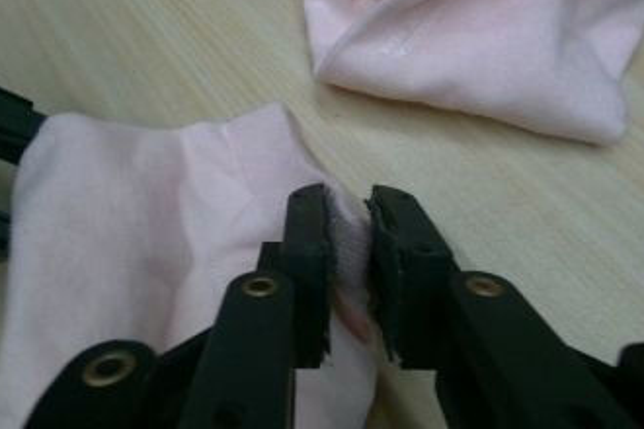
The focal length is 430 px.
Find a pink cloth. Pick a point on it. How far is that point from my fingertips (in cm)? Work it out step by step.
Where the fingertips would meet: pixel (344, 227), depth ≈ 11.2 cm
Pink cloth: pixel (500, 39), depth ≈ 11.2 cm
Ahead = object depth − fingertip depth = 11.2 − 11.2 = 0.0 cm
Right of the fingertips ≈ 4.2 cm
Down from the fingertips ≈ -5.0 cm
Straight-line distance = √(ahead² + right² + down²) = √(0.0² + 4.2² + (-5.0)²) = 6.5 cm
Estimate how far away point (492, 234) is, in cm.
11.1
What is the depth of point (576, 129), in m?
0.113
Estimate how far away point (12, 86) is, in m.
0.149
